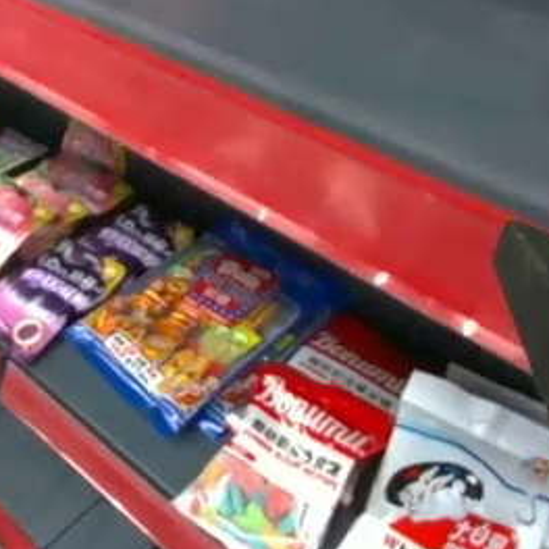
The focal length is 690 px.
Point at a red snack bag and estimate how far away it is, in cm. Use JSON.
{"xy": [308, 433], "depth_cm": 56.3}
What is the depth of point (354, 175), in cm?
22.0
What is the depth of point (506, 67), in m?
0.263
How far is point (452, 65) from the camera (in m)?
0.263
